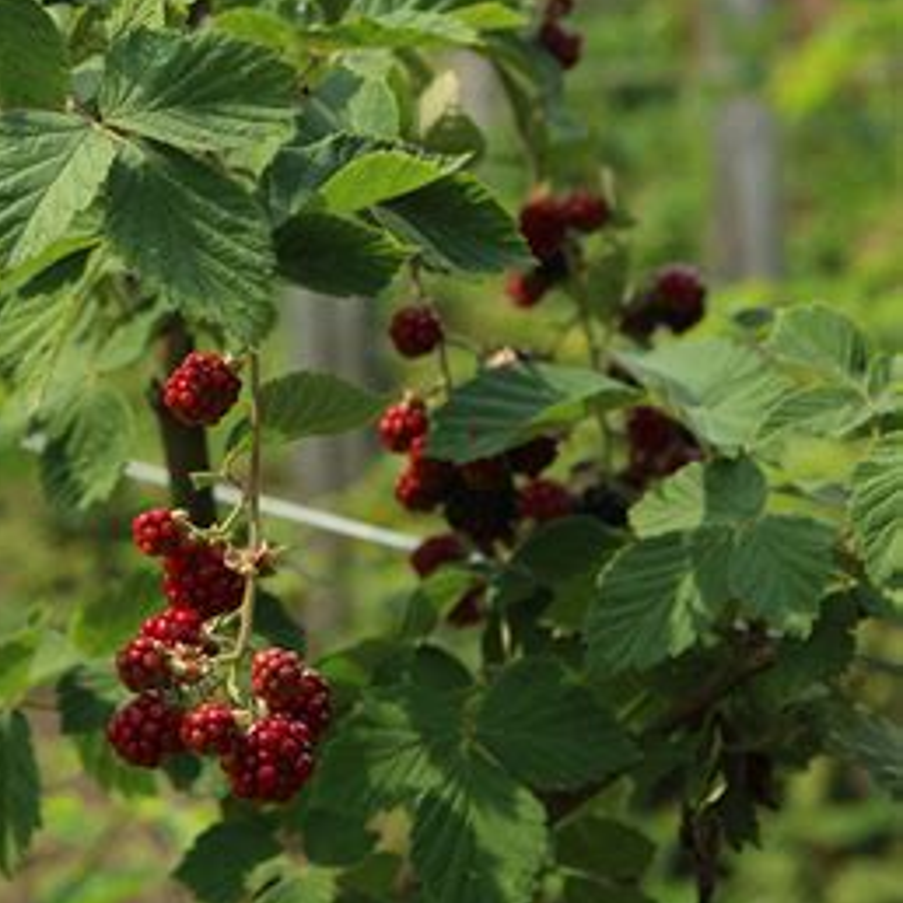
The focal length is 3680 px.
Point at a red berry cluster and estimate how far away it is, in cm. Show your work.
Position in the image: (208, 673)
Edge pixels: (138, 516), (274, 799)
Size in pixels = sqrt((274 - 138)^2 + (799 - 516)^2) = 314 px
Physical size ≈ 8.2 cm
Distance = focal length * physical size / size in pixels = 3680 * 8.2 / 314 = 96.1 cm
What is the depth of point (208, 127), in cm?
92.3
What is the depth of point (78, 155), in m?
0.921
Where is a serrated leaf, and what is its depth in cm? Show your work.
Position in the image: (516, 407)
Edge pixels: (428, 439), (631, 390)
Size in pixels = sqrt((631 - 428)^2 + (439 - 390)^2) = 209 px
Physical size ≈ 6.0 cm
Distance = focal length * physical size / size in pixels = 3680 * 6.0 / 209 = 105.6 cm
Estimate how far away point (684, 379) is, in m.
1.109
